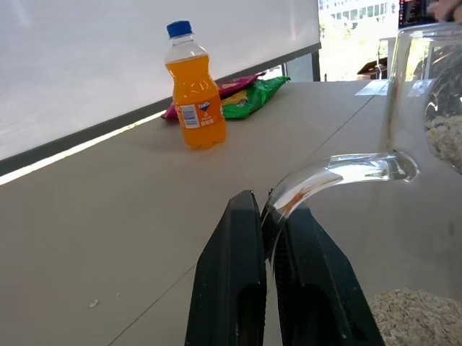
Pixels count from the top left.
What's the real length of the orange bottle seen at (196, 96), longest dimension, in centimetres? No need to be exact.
Estimated 17 cm.
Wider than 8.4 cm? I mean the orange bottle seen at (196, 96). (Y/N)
N
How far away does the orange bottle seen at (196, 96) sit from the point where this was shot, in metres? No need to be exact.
Depth: 0.38 m.
